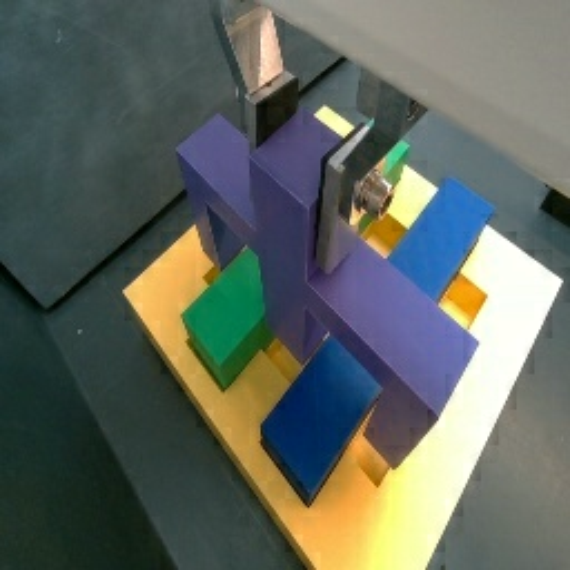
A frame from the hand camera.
the point at (330, 441) distance from the purple stem located at (335, 290): 6.9 centimetres
the point at (462, 143) distance from the point at (410, 30): 39.6 centimetres
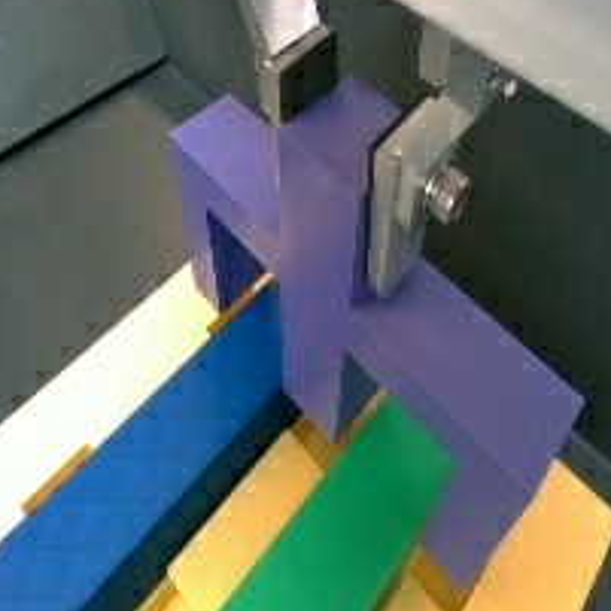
the purple stem located at (427, 360) distance from the point at (411, 469): 6.2 centimetres
the point at (71, 253) distance from the point at (189, 487): 22.6 centimetres
